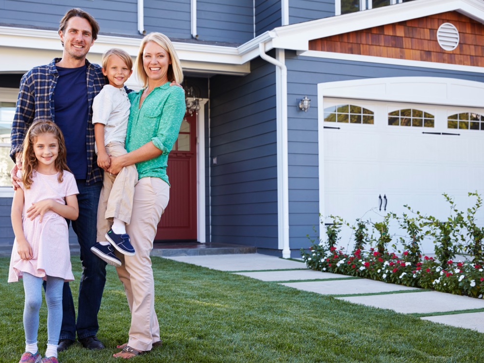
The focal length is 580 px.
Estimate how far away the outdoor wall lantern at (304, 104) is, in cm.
739.8
